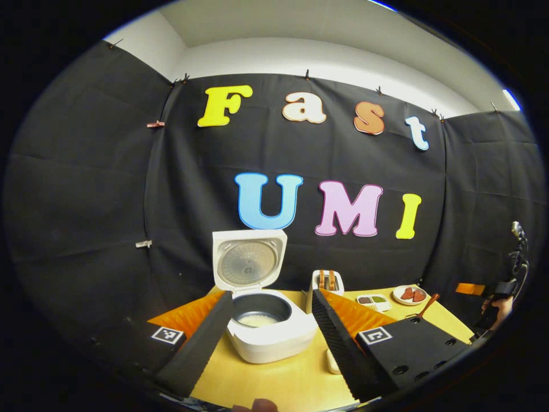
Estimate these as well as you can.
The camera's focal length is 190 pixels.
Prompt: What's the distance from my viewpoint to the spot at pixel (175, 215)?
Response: 86.6 cm.

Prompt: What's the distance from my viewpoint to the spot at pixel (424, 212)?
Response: 87.0 cm.

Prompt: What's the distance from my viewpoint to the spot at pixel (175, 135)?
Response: 85.5 cm.

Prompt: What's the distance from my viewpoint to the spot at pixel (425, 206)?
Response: 86.9 cm.

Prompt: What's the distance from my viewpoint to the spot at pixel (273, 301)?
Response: 57.0 cm.

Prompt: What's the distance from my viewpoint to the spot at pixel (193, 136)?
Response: 86.1 cm.

